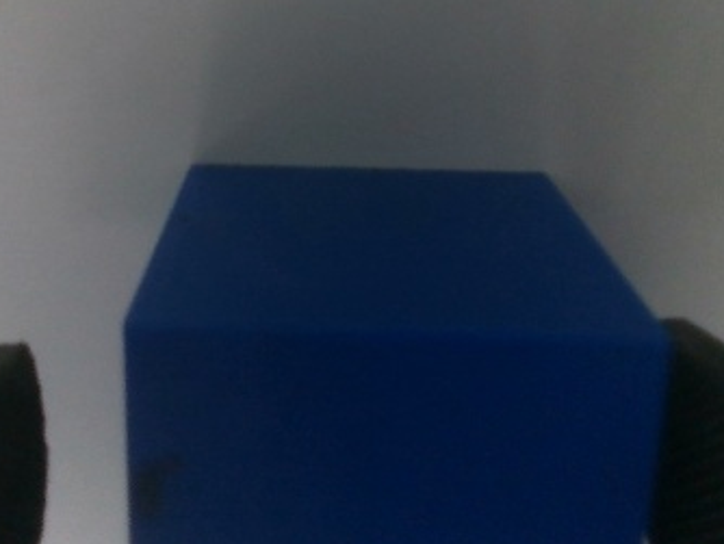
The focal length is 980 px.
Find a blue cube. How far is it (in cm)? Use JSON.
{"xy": [395, 345], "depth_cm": 10.2}
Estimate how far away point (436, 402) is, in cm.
10.3
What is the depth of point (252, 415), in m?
0.104
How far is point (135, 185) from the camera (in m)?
0.152
